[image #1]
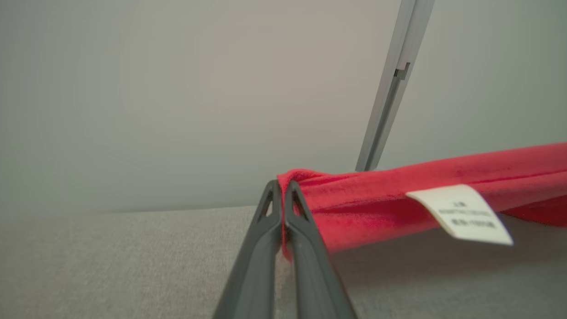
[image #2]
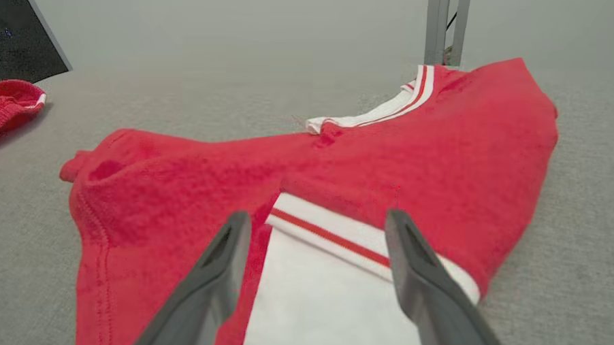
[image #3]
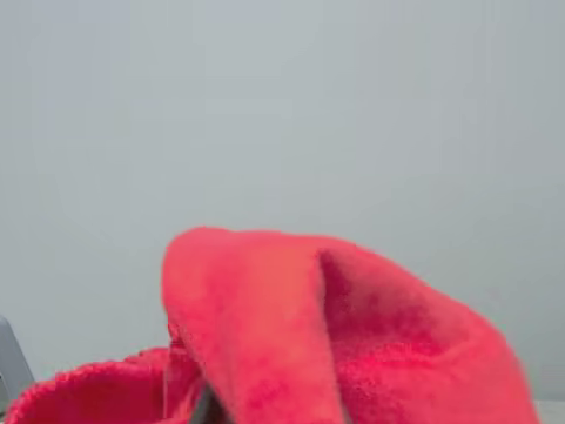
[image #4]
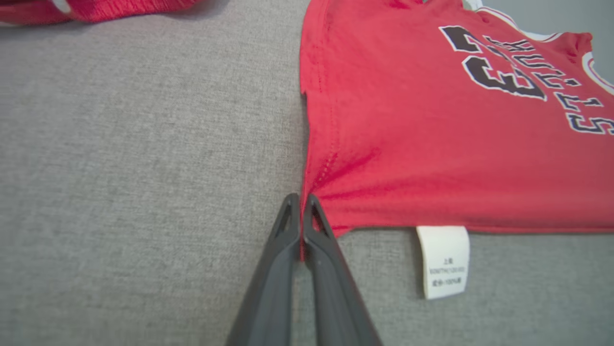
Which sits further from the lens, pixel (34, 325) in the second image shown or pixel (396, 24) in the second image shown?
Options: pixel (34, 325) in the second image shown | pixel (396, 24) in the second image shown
pixel (396, 24) in the second image shown
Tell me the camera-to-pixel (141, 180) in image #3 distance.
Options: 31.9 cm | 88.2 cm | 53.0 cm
53.0 cm
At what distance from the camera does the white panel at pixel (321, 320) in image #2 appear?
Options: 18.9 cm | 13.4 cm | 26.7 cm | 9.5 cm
13.4 cm
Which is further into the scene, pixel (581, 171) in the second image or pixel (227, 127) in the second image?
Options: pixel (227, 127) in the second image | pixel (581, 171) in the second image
pixel (227, 127) in the second image
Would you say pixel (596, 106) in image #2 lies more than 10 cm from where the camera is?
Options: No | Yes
Yes
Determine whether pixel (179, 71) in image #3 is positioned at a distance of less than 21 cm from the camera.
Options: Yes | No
No
